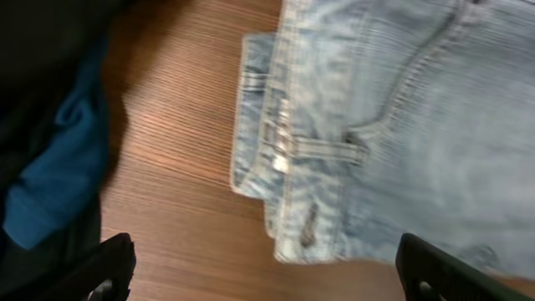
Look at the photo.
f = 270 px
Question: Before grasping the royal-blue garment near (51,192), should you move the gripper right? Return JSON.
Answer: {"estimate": false}

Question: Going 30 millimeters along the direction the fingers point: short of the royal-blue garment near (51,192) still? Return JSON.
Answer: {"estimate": true}

